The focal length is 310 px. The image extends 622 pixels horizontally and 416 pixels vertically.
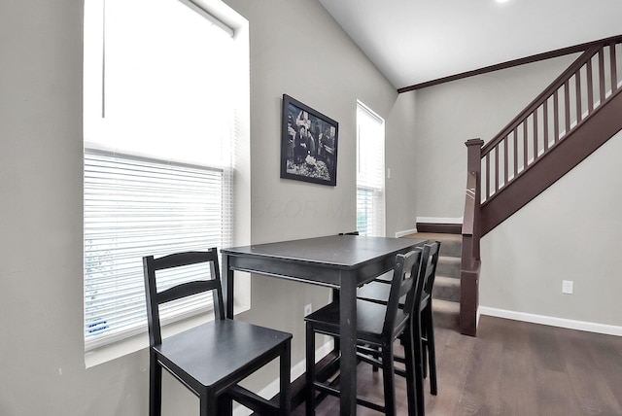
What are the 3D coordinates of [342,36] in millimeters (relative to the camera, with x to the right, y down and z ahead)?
(275, -1494, 2664)

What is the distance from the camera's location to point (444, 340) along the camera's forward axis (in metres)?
2.67

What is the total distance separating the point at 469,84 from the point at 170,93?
4415mm

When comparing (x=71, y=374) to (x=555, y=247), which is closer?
(x=71, y=374)

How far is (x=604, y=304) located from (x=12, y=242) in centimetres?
417

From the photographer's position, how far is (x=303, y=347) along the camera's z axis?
2.17 meters

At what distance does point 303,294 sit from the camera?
218 centimetres

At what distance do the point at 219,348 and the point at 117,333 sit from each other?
0.47 metres

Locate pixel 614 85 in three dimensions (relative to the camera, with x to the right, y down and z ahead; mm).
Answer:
(2919, -1182, 2939)

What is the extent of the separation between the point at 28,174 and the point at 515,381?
9.16ft

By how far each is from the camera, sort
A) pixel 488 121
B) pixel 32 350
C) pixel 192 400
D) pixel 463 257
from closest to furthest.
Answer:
pixel 32 350 < pixel 192 400 < pixel 463 257 < pixel 488 121

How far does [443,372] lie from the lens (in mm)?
2158

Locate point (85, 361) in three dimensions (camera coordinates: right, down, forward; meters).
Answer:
(-0.80, 0.54, 1.08)

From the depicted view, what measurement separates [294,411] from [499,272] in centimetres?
267

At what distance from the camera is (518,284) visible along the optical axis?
3.21 meters

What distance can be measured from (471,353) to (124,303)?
8.14 feet

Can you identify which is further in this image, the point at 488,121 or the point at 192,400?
the point at 488,121

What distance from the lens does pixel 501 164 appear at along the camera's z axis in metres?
3.95

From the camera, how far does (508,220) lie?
10.8 feet

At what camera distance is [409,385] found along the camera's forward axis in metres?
1.49

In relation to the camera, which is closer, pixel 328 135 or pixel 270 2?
pixel 270 2

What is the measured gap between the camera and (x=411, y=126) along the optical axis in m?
4.64

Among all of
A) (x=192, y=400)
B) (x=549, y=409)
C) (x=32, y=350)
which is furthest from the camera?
(x=549, y=409)
